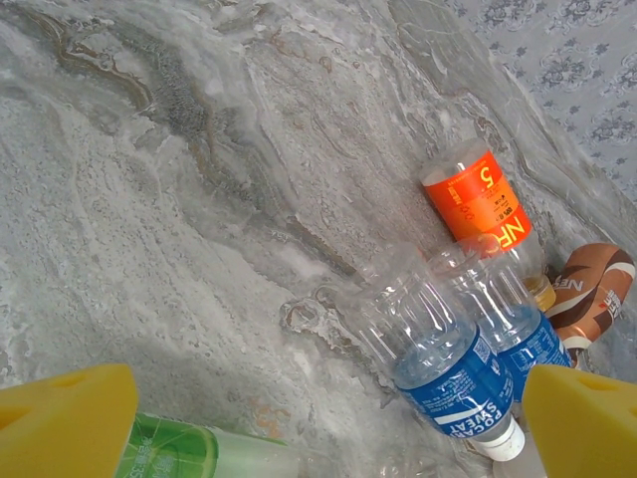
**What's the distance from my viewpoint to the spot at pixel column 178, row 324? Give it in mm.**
217 mm

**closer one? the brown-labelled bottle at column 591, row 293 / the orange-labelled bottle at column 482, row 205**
The orange-labelled bottle

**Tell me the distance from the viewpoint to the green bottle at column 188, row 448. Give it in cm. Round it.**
15 cm

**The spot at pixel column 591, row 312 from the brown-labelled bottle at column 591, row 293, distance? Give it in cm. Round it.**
2 cm

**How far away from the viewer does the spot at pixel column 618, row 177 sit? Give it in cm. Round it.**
59 cm

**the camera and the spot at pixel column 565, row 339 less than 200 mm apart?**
No

